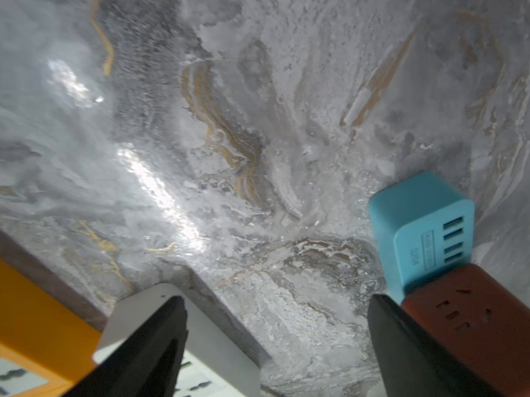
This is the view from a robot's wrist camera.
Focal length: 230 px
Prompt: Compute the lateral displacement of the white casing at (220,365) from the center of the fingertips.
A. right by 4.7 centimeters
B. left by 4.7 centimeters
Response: B.

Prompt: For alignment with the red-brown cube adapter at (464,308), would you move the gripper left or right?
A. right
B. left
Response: A.

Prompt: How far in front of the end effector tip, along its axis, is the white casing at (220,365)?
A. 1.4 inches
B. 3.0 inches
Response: A.

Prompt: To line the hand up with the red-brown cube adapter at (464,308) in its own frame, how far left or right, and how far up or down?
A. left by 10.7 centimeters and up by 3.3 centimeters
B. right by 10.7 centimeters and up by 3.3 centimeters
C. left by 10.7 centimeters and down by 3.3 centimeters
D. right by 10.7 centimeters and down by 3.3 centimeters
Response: D.

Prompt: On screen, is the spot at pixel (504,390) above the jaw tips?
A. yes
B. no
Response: B.

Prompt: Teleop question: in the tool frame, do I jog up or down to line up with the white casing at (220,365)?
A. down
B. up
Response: A.

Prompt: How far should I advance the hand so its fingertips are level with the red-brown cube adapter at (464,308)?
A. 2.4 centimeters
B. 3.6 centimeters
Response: A.

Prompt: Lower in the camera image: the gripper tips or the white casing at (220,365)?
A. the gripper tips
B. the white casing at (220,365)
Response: B.

